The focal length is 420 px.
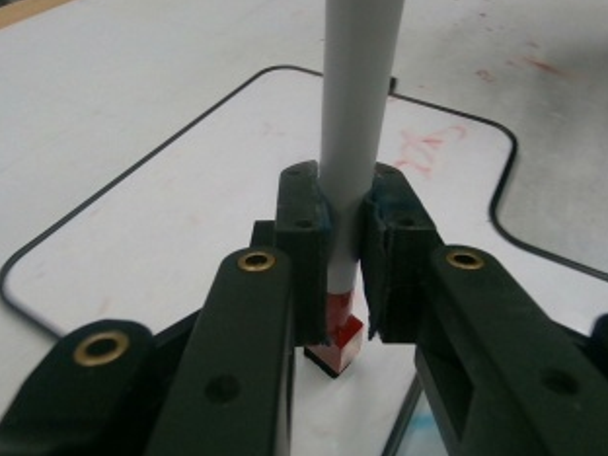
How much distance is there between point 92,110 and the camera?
0.25m

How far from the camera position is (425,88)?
26.3 cm

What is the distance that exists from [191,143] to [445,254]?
0.574 feet

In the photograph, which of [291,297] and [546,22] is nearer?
[291,297]

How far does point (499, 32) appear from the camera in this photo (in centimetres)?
31.8

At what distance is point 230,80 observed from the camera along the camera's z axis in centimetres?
27.1

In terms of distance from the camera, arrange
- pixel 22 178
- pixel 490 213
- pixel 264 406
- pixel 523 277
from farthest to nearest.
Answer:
1. pixel 22 178
2. pixel 490 213
3. pixel 523 277
4. pixel 264 406

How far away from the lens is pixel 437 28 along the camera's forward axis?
324mm

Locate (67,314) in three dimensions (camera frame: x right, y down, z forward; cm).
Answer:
(-8.5, 3.1, 15.2)

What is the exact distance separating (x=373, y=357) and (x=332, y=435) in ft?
0.09

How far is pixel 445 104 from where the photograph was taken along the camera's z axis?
0.25m

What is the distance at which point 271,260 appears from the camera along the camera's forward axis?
76mm

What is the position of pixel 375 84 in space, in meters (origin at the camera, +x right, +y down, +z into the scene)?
(0.013, -0.026, 0.075)

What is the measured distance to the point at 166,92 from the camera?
0.857 ft

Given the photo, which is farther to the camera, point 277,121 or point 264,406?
point 277,121

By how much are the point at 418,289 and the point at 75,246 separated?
148 mm

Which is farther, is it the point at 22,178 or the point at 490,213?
the point at 22,178

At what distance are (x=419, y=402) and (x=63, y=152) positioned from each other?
0.21 m

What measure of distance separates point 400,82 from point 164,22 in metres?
0.20

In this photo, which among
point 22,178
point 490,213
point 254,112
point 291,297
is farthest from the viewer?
point 254,112

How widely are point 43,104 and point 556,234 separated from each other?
0.29 metres

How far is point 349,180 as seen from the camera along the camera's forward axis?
0.09 meters

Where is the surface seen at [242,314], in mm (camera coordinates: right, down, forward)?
(-9, 13, 62)
